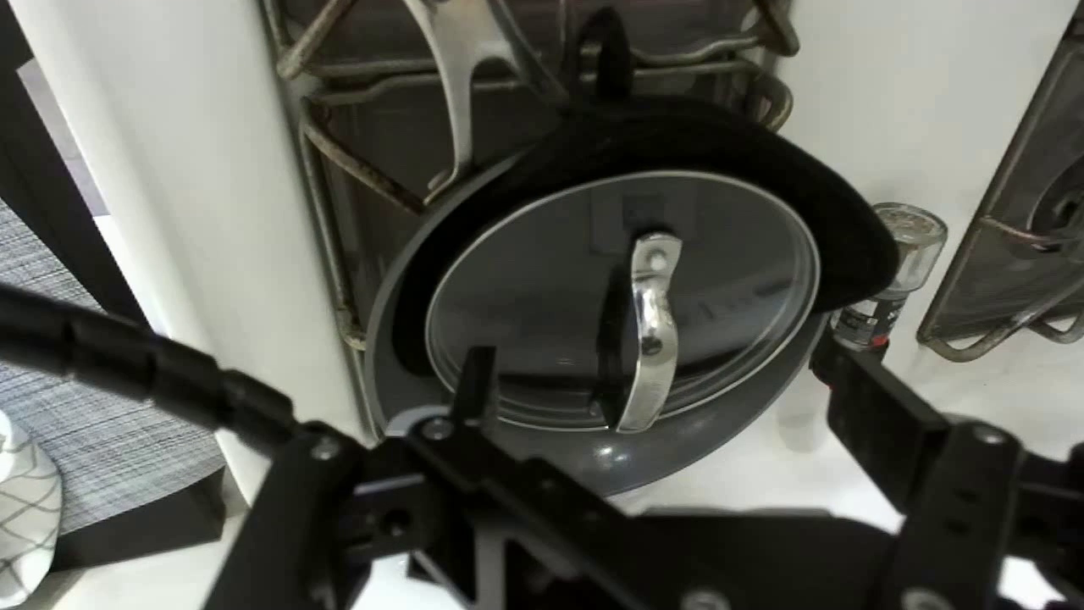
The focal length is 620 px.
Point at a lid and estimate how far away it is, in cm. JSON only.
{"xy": [528, 286], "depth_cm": 24.5}
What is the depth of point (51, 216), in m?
0.411
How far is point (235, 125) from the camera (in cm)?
24.4
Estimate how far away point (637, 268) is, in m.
0.226
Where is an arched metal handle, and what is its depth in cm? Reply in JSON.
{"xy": [656, 248], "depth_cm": 22.2}
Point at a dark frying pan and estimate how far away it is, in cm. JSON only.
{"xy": [627, 136], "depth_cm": 18.9}
